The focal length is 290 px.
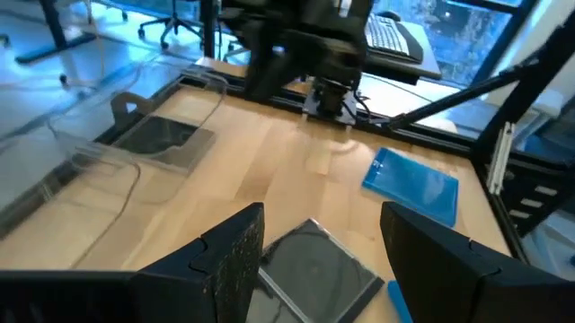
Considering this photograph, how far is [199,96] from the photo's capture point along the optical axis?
2.295 feet

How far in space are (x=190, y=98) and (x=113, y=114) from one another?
171 mm

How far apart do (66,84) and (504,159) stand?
9.374 ft

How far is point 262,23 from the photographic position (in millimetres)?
320

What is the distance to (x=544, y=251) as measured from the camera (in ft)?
5.14

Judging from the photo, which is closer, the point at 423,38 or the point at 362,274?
the point at 362,274

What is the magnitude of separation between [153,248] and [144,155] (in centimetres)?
19.3

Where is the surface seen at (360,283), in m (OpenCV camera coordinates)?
(0.095, 0.162, 0.391)

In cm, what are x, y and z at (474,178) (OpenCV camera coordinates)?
(40.3, 3.2, 63.0)

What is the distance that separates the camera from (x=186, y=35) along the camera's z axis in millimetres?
3432

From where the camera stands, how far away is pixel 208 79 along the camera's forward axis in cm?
74.1

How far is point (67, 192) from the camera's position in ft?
1.40

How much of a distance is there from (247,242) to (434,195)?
557 millimetres

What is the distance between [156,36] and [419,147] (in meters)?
3.47

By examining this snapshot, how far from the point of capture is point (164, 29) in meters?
3.40

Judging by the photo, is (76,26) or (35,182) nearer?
(35,182)

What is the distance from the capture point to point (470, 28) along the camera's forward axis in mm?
3001

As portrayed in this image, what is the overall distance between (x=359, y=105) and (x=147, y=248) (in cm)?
58.4

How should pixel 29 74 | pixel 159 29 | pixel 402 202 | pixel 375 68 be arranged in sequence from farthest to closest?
pixel 159 29
pixel 29 74
pixel 375 68
pixel 402 202

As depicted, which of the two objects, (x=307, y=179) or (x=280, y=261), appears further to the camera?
(x=307, y=179)

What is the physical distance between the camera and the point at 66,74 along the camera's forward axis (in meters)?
2.39

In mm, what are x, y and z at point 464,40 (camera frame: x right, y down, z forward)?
(1860, -1323, 3078)

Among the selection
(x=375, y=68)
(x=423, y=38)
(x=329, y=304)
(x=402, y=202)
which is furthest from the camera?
(x=423, y=38)
